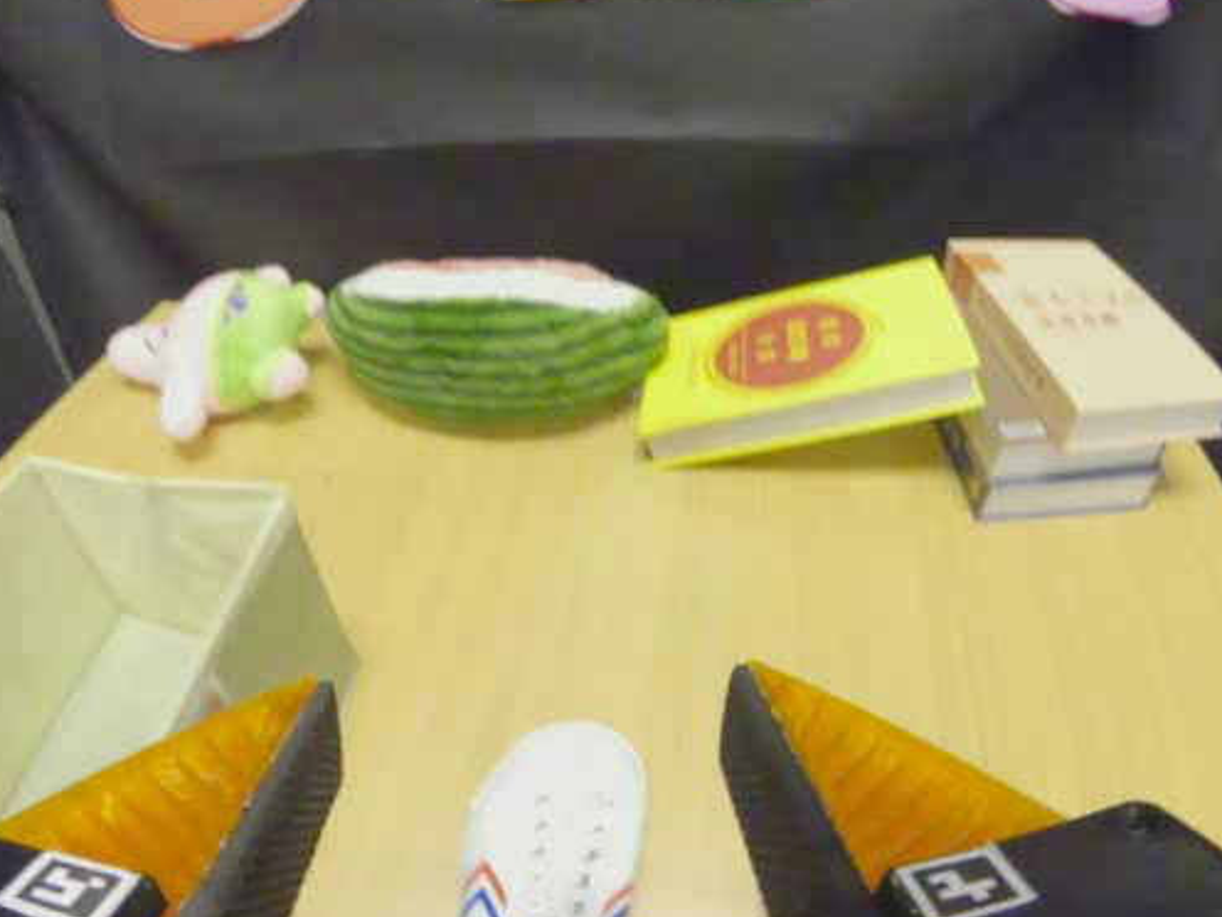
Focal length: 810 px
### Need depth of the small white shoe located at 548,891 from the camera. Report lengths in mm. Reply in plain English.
From where the picture was taken, the small white shoe located at 548,891 is about 304 millimeters away.

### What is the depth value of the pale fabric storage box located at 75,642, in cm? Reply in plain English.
Seen from the camera, the pale fabric storage box located at 75,642 lies at a depth of 46.1 centimeters.

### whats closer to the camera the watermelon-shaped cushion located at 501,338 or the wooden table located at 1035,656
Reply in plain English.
In this photo, of the watermelon-shaped cushion located at 501,338 and the wooden table located at 1035,656, the one closer to the camera is the wooden table.

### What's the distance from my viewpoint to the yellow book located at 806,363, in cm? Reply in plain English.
Looking through the camera, the yellow book located at 806,363 is about 60.6 centimeters away.

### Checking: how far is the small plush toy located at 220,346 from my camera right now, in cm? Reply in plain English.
From the lens, the small plush toy located at 220,346 is about 71.3 centimeters away.

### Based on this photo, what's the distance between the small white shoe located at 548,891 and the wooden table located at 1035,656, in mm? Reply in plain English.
A straight line from the small white shoe located at 548,891 to the wooden table located at 1035,656 would be 351 millimeters long.

